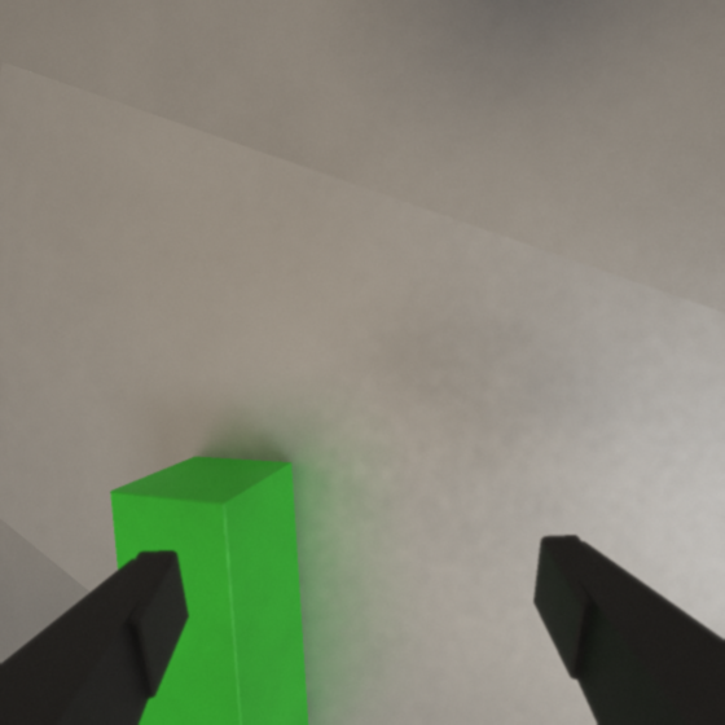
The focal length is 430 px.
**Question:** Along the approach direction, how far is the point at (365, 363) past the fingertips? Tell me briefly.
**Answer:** 7.0 cm from the fingertips.

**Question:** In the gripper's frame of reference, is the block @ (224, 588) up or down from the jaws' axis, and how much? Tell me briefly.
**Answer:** Go 3.0 cm down.

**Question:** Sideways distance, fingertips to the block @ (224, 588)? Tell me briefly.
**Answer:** I'd say 4.2 cm to the left.

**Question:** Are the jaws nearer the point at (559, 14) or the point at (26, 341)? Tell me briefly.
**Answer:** The point at (559, 14) is closer.

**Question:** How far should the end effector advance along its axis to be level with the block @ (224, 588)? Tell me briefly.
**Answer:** It's 2.8 cm.

